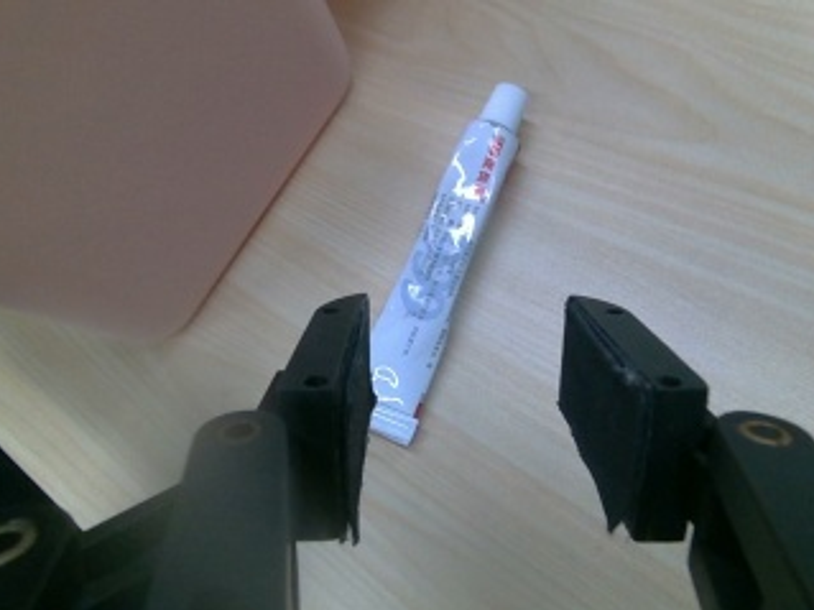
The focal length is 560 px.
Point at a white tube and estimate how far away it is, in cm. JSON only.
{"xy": [445, 253], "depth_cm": 18.6}
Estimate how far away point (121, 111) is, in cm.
15.0
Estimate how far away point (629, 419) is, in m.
0.075
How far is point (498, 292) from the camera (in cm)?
19.4
